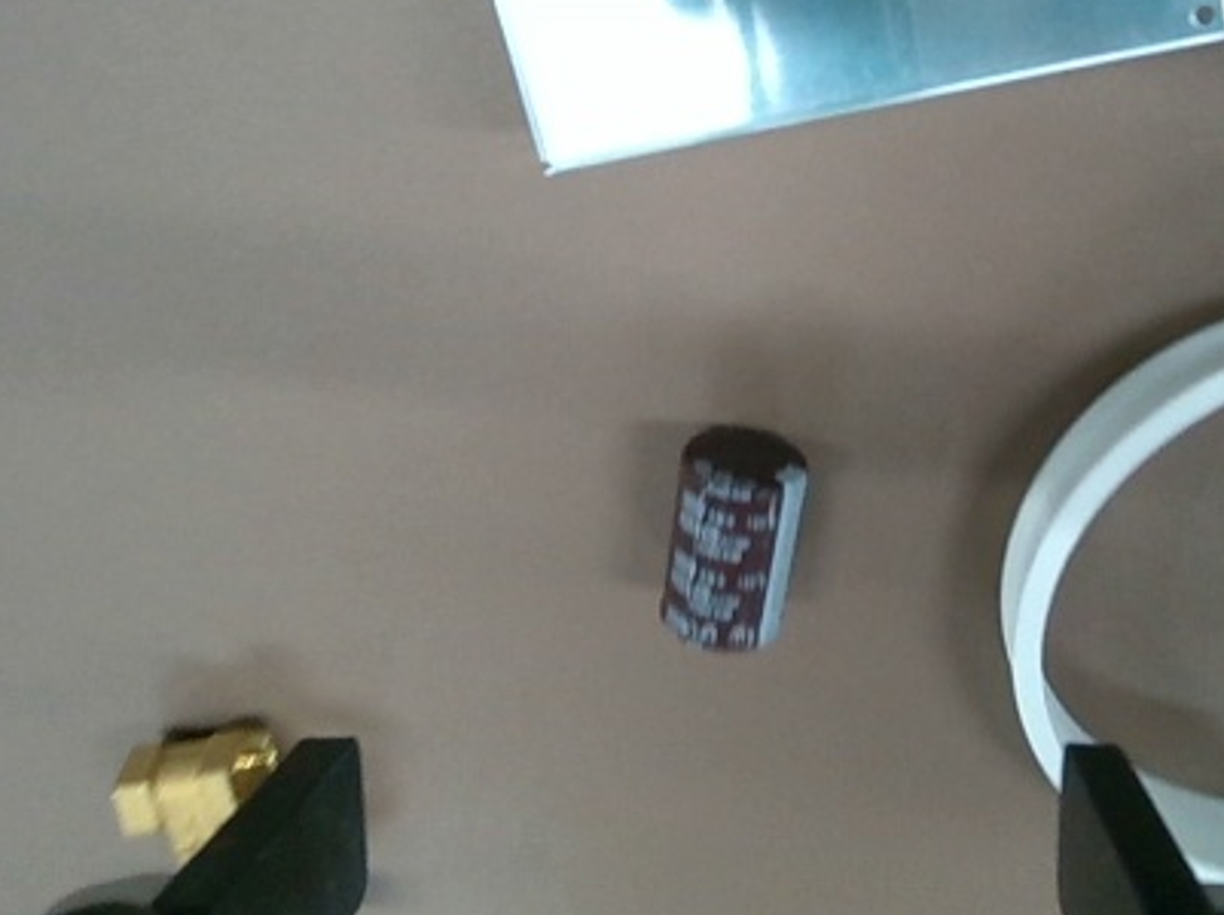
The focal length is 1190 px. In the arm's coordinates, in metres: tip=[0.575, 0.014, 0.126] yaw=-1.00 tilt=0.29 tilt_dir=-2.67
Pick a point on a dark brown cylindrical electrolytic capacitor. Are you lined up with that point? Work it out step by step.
Dark brown cylindrical electrolytic capacitor: at (746, 477)
Going straight down, the gripper lands at: (756, 421)
Gap right in the picture ≈ -0.001 m
Gap up in the picture ≈ -0.005 m
Picture right, in the arm's axes = (cos(yaw), sin(yaw)) = (cos(-1.00), sin(-1.00)) = (0.540, -0.841)
Picture up, in the arm's axes = (-sin(yaw), cos(yaw)) = (0.841, 0.540)
Move = gap right * picture right + gap up * picture up = -0.001 * (0.540, -0.841) + (-0.005) * (0.841, 0.540) = (-0.005, -0.002) m
New position = tip + move = (0.575, 0.014) + (-0.005, -0.002) = (0.570, 0.012) m
Length of the move = sqrt((-0.005)^2 + (-0.002)^2) = 0.005 m
Lined up (within 0.02 m)? 0.005 < 0.02, so yes
